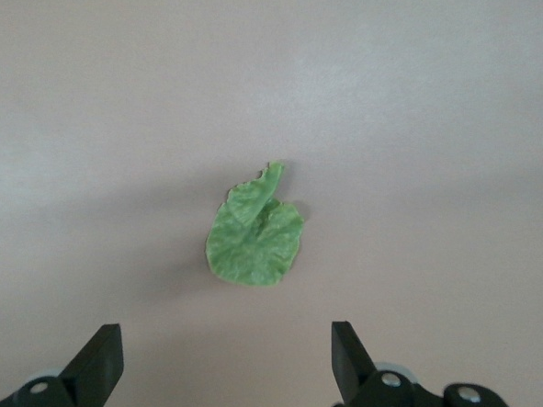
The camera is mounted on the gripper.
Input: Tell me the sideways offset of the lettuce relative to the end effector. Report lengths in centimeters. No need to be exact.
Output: 2 centimeters right
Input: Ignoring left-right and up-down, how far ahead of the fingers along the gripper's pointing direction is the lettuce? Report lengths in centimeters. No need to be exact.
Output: About 23 centimeters
